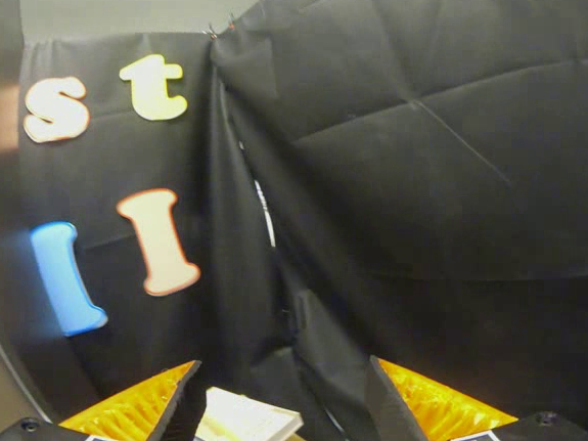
- the spot at (127, 19)-the spot at (534, 214) closer to camera: The spot at (534, 214)
- excess range of the spot at (137, 206) relative to the spot at (414, 139): 9.2 in
- more distant of the spot at (279, 231) / the spot at (460, 328): The spot at (279, 231)
- distance camera to the spot at (313, 122): 28.2 in
